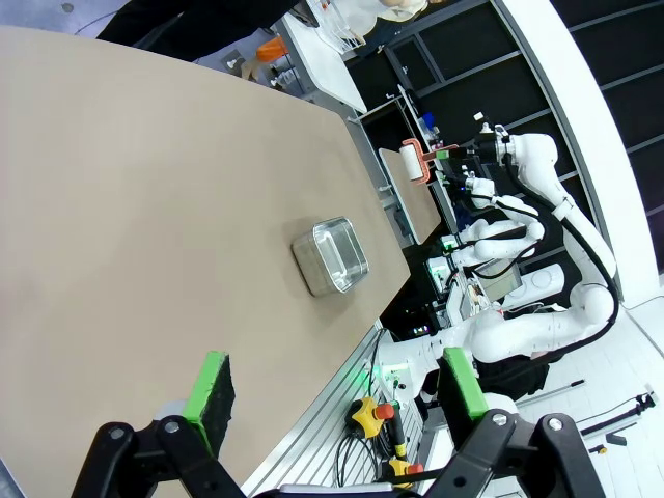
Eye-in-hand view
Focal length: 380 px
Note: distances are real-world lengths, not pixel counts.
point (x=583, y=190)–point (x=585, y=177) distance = 0.16 m
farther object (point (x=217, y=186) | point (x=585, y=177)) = point (x=585, y=177)
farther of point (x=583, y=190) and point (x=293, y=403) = point (x=583, y=190)
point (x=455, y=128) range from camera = 3.82 m
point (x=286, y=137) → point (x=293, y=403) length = 0.55 m
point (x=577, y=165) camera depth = 3.42 m
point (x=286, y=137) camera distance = 0.79 m
